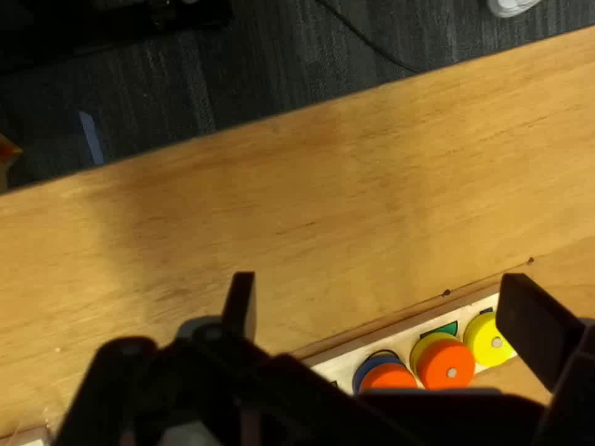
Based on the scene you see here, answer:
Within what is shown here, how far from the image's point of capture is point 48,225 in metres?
0.234

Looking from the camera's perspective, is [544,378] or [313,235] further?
[313,235]

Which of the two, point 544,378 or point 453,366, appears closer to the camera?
point 544,378

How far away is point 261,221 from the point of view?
263 millimetres

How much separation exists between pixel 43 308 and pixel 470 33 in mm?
1178

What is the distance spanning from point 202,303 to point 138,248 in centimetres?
4.9

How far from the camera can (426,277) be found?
30.2 cm

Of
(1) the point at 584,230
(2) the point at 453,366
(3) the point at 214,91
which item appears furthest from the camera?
(3) the point at 214,91

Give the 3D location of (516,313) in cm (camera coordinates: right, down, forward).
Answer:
(7.1, 2.9, 14.8)

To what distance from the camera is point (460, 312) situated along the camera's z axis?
0.301 metres

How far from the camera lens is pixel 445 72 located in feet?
0.893

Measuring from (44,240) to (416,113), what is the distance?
0.719 ft

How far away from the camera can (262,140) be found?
253 millimetres

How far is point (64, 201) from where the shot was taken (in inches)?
9.20

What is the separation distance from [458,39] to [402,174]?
100.8cm

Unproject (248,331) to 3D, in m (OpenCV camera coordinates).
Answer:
(-0.014, 0.031, 0.130)

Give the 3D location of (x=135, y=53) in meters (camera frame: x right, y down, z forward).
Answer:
(-0.339, -0.355, 0.951)

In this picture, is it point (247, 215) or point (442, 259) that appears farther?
point (442, 259)

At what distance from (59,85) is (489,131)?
0.912m

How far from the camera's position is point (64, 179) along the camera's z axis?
0.231 m

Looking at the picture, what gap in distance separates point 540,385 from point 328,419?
339mm

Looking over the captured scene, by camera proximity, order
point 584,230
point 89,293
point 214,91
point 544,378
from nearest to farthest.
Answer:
point 544,378 < point 89,293 < point 584,230 < point 214,91

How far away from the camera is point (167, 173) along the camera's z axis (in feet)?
0.800
